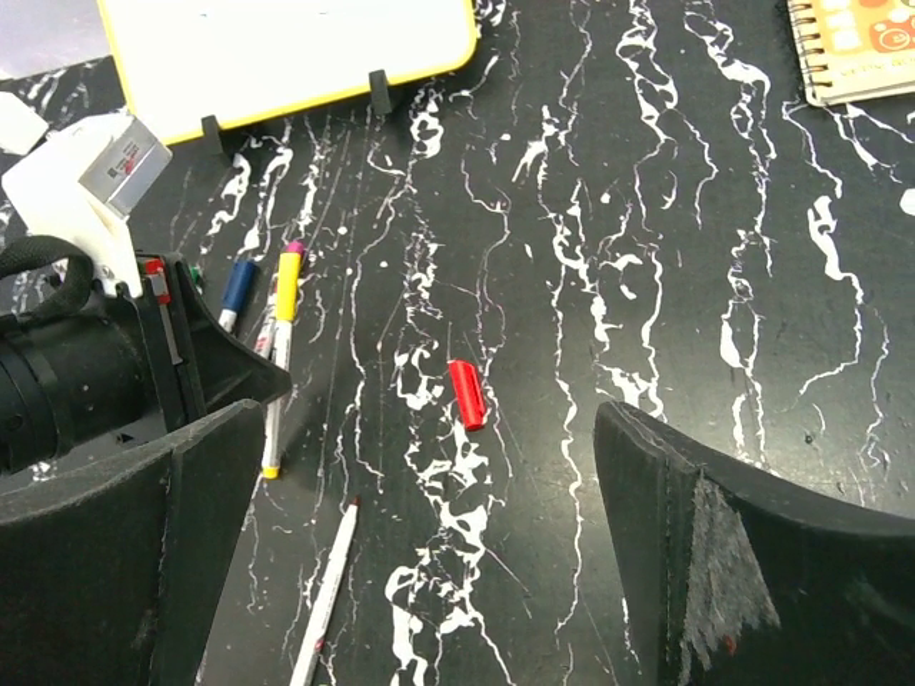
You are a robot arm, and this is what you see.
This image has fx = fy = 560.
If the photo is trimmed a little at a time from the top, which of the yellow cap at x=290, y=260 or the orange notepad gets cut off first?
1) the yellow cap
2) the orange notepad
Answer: 2) the orange notepad
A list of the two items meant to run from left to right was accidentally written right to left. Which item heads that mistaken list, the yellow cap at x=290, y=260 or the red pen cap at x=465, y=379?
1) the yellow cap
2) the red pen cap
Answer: 2) the red pen cap
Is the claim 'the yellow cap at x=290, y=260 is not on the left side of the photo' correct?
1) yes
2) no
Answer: 2) no
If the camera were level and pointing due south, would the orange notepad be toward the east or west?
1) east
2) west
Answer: 2) west
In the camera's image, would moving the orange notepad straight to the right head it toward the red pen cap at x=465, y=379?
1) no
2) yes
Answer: 1) no
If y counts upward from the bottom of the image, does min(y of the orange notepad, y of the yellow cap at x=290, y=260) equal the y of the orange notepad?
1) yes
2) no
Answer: 2) no
